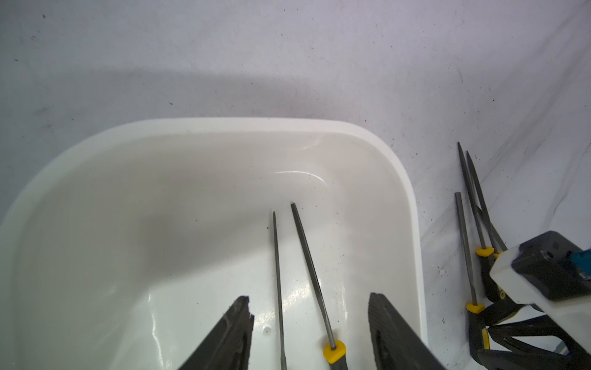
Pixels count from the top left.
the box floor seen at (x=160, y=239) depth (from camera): 12.6 cm.
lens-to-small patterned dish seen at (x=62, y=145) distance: No small patterned dish visible.
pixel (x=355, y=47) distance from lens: 18.3 cm.
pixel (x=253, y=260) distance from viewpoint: 14.7 cm.
